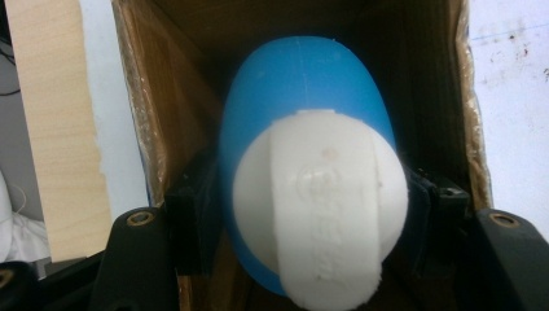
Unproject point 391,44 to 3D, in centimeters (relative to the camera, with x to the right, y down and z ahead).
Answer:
(5.0, -4.7, 11.9)

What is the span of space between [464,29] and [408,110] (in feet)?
0.130

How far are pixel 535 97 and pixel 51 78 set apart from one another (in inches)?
17.44

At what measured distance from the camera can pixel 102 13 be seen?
0.261 m

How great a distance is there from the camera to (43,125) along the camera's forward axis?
0.918 feet

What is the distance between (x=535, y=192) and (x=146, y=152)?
301 mm

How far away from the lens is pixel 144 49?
9.1 cm

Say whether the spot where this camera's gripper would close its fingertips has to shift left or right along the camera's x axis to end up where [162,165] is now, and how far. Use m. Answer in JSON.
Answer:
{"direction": "left", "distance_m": 0.041}

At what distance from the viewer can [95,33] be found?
26.3cm

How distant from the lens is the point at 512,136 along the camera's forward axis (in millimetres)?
235

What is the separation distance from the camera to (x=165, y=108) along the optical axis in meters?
0.100

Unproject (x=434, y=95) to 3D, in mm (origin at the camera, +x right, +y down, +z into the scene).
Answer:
(54, -20, 94)

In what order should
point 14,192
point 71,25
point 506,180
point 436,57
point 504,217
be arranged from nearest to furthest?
point 504,217 → point 436,57 → point 506,180 → point 71,25 → point 14,192

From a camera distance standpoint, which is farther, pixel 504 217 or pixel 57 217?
pixel 57 217

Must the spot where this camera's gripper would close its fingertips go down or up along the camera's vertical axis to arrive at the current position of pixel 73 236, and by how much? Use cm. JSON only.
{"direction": "down", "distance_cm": 7.4}

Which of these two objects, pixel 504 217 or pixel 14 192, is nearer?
pixel 504 217

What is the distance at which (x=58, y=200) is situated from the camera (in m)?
0.283

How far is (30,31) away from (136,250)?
1.107ft

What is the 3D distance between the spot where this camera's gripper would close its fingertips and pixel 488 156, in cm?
21.2

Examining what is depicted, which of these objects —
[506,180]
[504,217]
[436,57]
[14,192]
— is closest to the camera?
[504,217]

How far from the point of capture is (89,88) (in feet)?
0.876

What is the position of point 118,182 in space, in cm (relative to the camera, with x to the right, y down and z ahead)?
(-14.9, 2.5, 26.7)

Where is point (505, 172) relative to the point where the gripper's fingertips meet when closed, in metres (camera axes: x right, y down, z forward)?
(0.186, 0.007, 0.123)

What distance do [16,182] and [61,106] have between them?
1032mm

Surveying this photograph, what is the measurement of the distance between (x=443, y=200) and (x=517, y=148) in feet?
0.769

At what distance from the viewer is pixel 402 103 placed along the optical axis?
0.119m

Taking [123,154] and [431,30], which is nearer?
[431,30]
